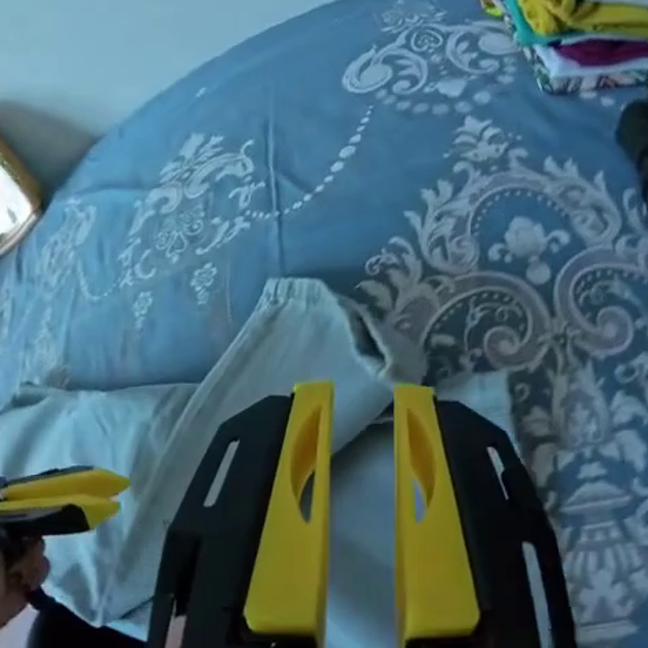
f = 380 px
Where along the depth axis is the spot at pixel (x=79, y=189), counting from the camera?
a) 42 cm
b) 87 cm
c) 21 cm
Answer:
b
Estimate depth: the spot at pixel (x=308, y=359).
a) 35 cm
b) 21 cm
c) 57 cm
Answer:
a
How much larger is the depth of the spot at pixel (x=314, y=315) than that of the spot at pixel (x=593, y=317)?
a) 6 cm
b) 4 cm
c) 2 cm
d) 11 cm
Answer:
d
